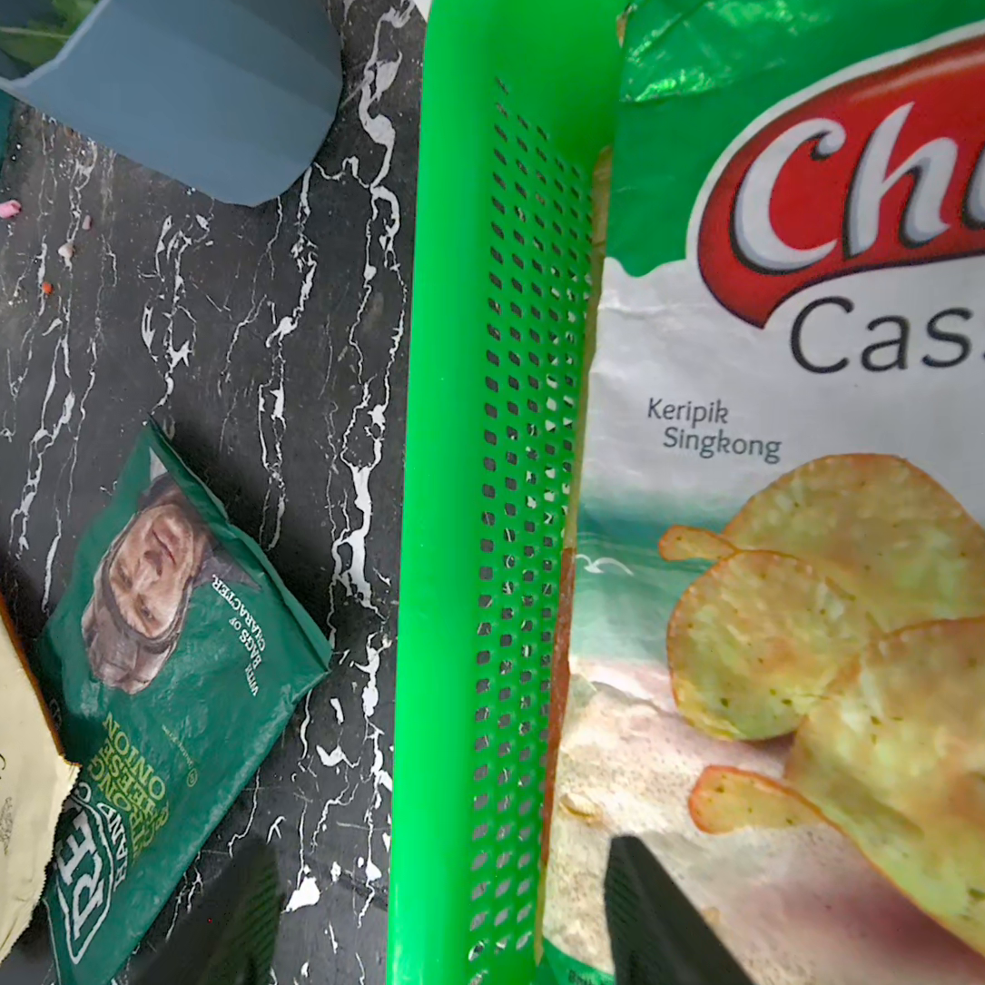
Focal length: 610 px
Which direction and how far sideways to align the fingertips with the green-white bag at <964, 550> (millimetres)? A rough figure will do. Answer in a sentence.
Answer: I'd say 107 mm to the right.
How far does the arm still need to advance before the fingertips are even with the green-white bag at <964, 550> (millimetres)? A rough figure will do. Tell me briefly.
Answer: 48 mm in the pointing direction.
Looking through the gripper camera, what's the vertical distance between the gripper's aim line and the green-white bag at <964, 550> (millimetres)? A rough figure will do. Tell me briefly.
Answer: Roughly 26 mm up.
